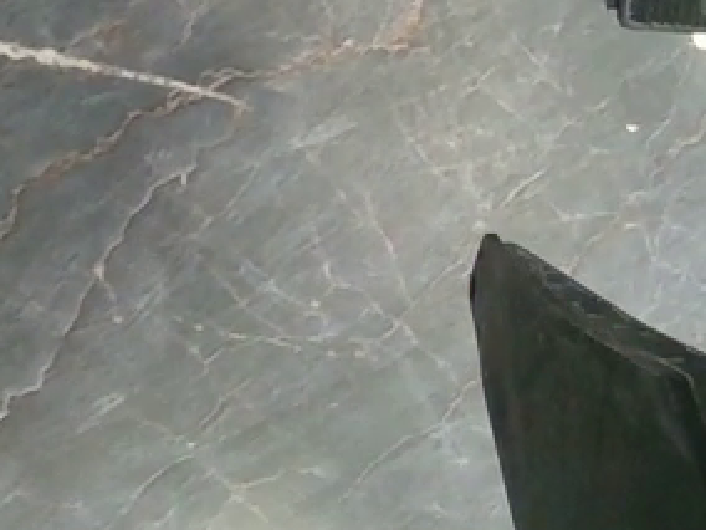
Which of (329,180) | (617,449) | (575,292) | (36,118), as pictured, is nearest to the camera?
(617,449)

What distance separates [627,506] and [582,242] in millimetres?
121

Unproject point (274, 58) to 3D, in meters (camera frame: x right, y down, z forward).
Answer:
(-0.014, -0.036, 0.184)

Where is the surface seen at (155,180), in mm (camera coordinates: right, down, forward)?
(-35, -15, 186)

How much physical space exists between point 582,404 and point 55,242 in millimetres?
105

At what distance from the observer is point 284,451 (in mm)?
216

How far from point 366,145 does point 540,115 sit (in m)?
0.034

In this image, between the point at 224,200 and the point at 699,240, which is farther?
the point at 699,240

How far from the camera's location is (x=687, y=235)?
0.225 m

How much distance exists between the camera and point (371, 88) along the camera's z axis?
19.1cm

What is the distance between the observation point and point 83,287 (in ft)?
0.621

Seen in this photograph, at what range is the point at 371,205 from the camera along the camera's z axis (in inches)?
7.90

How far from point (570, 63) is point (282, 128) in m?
0.056

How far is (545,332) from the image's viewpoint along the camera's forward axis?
12.3cm

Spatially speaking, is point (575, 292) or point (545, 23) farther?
point (545, 23)

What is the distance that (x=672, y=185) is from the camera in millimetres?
219

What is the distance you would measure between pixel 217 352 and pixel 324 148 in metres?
0.043

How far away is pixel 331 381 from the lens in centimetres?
21.3

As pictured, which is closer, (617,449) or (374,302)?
(617,449)

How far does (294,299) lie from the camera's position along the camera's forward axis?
204 millimetres

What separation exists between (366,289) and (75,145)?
62 millimetres

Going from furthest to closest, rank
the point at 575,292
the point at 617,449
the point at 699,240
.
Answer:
1. the point at 699,240
2. the point at 575,292
3. the point at 617,449

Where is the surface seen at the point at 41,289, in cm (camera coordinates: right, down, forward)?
(-5.5, 0.4, 18.7)
